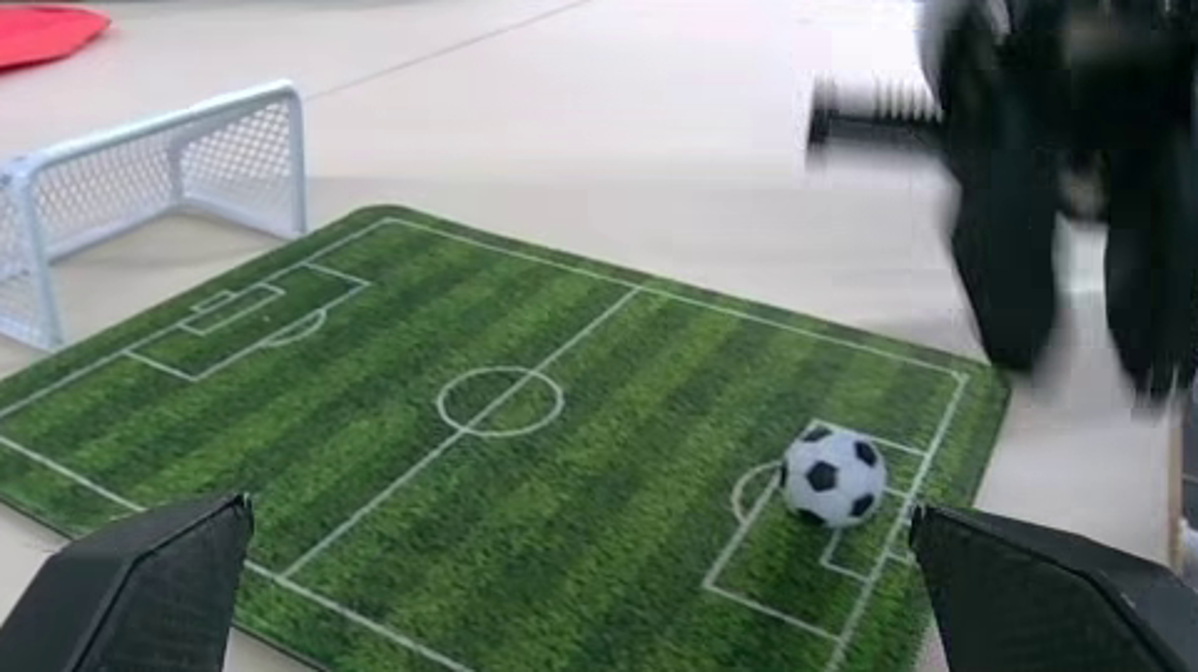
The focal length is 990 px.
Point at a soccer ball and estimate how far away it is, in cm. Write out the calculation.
Location: (830, 474)
Edges: (780, 465), (885, 489)
Size in pixels = √((885 - 780)² + (489 - 465)²) = 108 px
Real size ≈ 2.3 cm
Depth = focal length × real size / size in pixels = 990 × 2.3 / 108 = 21.1 cm
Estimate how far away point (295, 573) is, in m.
0.21
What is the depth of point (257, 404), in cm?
26.2
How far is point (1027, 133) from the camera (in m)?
0.19
